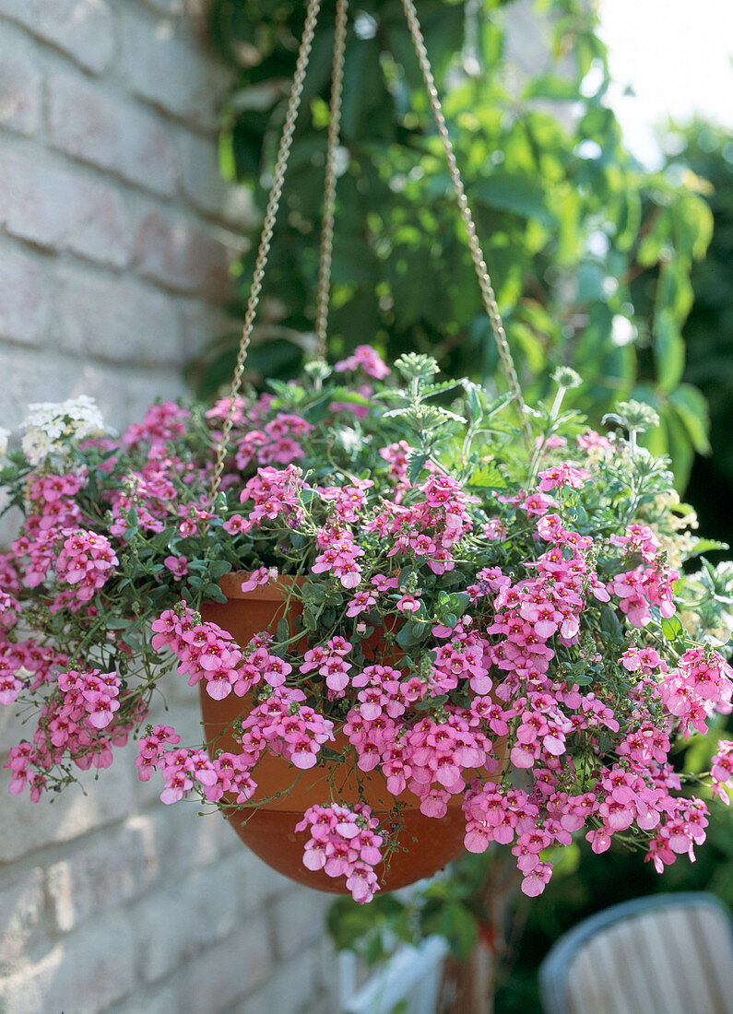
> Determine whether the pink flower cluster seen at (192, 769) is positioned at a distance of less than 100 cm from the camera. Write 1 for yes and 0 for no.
1
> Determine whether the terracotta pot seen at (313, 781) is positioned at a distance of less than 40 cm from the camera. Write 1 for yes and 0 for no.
0
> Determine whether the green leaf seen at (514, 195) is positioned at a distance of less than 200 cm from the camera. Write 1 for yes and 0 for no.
1
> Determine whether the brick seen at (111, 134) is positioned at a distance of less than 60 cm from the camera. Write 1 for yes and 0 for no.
0
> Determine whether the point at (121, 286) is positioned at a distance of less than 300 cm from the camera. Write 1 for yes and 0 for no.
1
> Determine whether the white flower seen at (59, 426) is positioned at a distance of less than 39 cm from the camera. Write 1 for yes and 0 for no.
0
